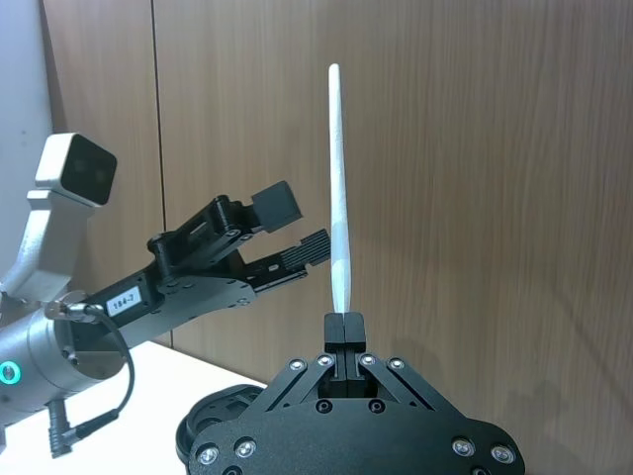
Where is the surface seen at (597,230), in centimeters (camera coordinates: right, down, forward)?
(23.0, -0.6, 31.6)

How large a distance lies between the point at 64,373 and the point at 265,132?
0.351m

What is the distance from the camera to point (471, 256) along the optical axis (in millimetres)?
375

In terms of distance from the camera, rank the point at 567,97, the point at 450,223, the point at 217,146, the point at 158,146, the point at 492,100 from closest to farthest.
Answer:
the point at 567,97 < the point at 492,100 < the point at 450,223 < the point at 217,146 < the point at 158,146

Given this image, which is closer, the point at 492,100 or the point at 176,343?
the point at 492,100

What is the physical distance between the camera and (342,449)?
10.0 cm

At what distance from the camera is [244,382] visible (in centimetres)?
56.6

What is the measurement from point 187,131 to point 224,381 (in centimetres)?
37.1

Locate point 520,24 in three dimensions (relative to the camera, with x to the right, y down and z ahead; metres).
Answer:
(0.171, -0.180, 0.325)

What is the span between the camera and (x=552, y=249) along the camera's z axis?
33.7 cm

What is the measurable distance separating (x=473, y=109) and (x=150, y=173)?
498 millimetres

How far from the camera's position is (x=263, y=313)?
53.8cm

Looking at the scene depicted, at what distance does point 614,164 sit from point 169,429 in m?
0.527

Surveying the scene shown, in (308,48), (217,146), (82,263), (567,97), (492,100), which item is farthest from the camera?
(82,263)

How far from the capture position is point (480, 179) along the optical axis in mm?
361

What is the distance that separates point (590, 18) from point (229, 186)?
16.67 inches

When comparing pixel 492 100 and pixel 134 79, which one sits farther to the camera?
pixel 134 79

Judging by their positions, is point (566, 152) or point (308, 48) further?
point (308, 48)

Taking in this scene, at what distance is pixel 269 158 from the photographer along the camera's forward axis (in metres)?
0.494

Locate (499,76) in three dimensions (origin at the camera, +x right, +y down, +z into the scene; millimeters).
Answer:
(160, -142, 340)

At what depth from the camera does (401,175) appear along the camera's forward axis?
1.322 feet

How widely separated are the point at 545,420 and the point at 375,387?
1.030 feet

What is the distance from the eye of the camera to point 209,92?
1.751ft
